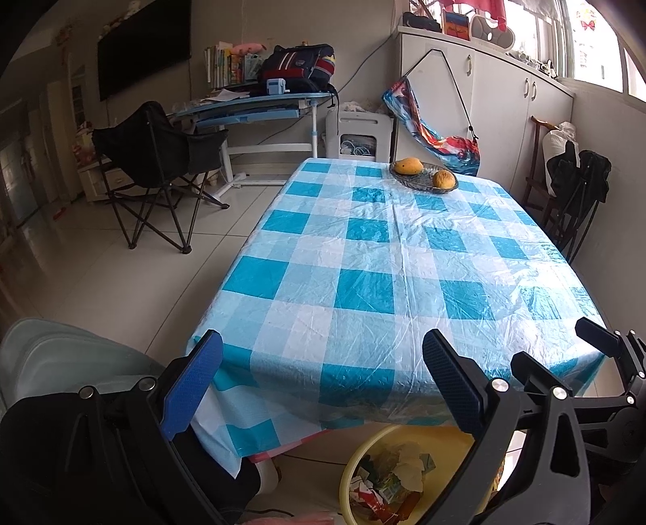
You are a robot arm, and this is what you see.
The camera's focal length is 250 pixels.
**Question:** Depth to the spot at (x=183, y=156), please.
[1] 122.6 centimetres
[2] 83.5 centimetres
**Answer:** 2

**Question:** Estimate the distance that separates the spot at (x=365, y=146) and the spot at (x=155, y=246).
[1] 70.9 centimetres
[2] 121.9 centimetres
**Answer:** 2

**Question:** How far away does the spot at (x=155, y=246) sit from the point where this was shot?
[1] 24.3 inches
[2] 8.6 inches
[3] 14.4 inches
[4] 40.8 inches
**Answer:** 4

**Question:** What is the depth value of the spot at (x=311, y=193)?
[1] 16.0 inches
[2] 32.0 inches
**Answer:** 1

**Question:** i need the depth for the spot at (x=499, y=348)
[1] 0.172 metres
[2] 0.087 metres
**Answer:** 1

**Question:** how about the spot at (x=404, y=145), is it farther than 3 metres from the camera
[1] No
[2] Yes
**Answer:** 1

